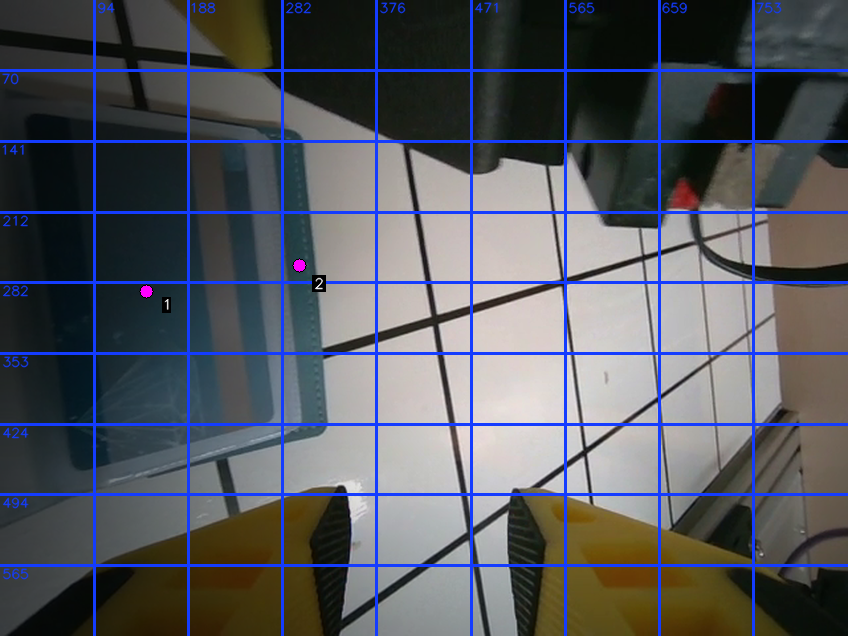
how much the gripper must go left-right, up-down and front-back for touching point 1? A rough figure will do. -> Left by 7 centimeters; up by 2 centimeters; forward by 6 centimeters
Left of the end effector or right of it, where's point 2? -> Left
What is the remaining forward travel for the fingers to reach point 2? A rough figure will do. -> Approximately 9 centimeters
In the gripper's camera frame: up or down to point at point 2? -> Up
